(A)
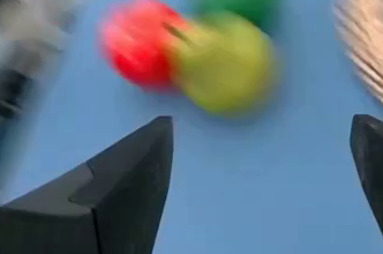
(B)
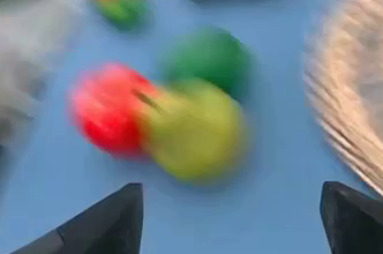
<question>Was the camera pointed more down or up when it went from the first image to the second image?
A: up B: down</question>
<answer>A: up</answer>
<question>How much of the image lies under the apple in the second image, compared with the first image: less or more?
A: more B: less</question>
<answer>B: less</answer>
